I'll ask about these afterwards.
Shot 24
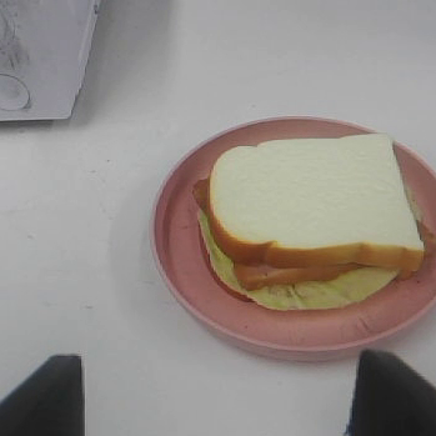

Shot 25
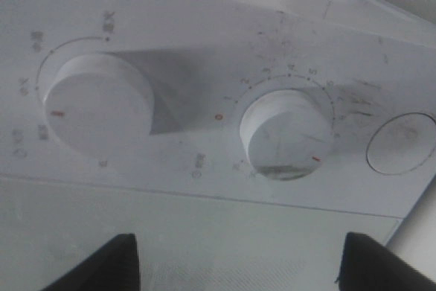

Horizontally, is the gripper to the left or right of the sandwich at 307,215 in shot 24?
left
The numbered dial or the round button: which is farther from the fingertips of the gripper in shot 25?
the round button
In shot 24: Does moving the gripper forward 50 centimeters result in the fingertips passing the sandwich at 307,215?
yes
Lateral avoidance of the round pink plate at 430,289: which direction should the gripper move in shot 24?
left
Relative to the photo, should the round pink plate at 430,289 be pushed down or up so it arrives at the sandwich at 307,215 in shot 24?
up
